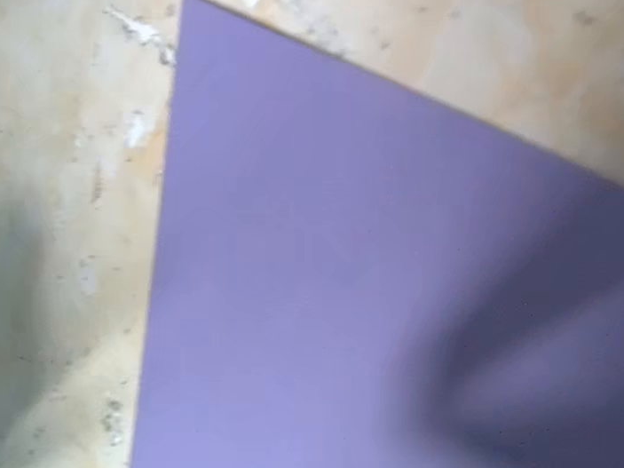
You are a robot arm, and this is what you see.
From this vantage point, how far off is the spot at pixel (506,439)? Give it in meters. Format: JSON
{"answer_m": 0.098}

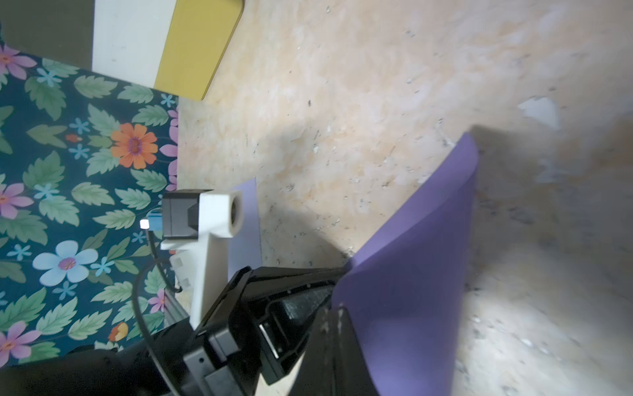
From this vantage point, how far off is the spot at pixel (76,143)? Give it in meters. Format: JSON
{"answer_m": 0.487}

